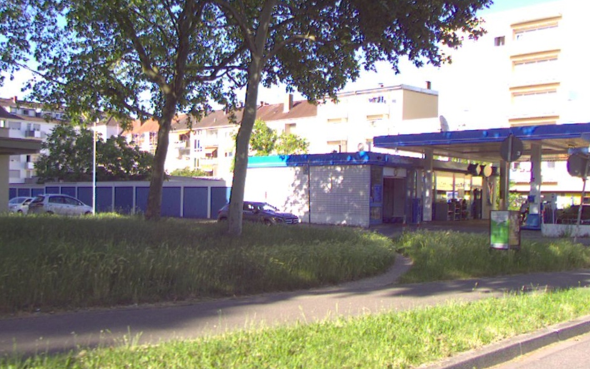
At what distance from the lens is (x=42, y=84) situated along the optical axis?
23067mm

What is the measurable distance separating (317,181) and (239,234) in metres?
24.0

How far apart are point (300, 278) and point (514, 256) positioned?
6256 mm

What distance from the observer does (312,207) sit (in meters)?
38.3

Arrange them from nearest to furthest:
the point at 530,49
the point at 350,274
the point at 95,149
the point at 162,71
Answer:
the point at 350,274 → the point at 162,71 → the point at 95,149 → the point at 530,49

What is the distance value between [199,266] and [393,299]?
118 inches

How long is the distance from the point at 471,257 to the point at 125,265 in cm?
752

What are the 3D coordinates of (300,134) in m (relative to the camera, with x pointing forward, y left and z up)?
(71.43, -0.43, 5.45)

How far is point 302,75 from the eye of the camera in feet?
80.9

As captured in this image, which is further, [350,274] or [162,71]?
[162,71]

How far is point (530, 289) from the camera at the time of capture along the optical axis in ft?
32.3

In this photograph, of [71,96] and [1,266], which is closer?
[1,266]

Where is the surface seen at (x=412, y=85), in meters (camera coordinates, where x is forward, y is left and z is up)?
(77.28, -13.68, 11.22)

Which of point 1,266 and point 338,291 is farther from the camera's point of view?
point 338,291

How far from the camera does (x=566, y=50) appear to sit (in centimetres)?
6257

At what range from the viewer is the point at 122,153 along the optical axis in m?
59.3

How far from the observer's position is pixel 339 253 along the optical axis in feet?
38.1

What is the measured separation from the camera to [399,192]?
1622 inches

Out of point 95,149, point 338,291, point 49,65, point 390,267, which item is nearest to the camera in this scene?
point 338,291

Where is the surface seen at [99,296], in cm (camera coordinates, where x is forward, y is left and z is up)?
(766, 251, -138)

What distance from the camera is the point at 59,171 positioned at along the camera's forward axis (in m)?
62.2

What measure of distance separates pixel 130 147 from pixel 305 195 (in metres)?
29.5

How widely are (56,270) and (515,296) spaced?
624 centimetres
